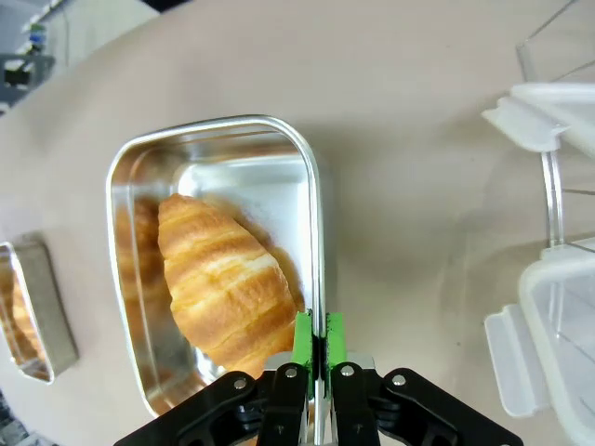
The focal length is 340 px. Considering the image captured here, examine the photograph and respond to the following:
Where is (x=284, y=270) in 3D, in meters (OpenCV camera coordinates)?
(-0.008, 0.024, 0.203)

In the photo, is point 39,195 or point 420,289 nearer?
point 420,289

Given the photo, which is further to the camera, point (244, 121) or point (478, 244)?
point (478, 244)

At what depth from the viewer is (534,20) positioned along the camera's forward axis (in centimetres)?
17.5

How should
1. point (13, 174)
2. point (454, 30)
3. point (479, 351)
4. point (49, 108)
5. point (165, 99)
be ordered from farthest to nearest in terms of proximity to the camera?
point (13, 174), point (49, 108), point (165, 99), point (479, 351), point (454, 30)

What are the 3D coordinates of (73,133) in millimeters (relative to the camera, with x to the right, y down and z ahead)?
(-241, -105, 298)

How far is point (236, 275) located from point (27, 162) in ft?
1.195

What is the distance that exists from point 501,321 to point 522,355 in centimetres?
2.6

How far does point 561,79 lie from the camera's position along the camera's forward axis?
177 millimetres

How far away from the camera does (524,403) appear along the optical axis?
0.362 ft

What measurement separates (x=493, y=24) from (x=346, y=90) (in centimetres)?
12.8

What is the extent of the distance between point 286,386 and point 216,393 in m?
0.021

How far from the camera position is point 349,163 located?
23.3 centimetres

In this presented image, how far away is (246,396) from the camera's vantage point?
92 millimetres

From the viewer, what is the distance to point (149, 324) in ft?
0.620

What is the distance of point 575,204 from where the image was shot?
189 mm

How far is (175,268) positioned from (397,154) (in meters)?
0.162

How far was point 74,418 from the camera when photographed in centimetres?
39.3

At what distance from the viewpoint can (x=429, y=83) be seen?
0.209 m

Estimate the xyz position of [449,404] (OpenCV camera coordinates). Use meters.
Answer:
(0.043, 0.049, 0.081)

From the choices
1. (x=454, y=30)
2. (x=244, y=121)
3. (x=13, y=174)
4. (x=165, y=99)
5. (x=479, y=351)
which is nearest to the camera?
(x=244, y=121)

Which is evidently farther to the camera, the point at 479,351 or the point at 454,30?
the point at 479,351

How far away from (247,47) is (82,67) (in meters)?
0.203
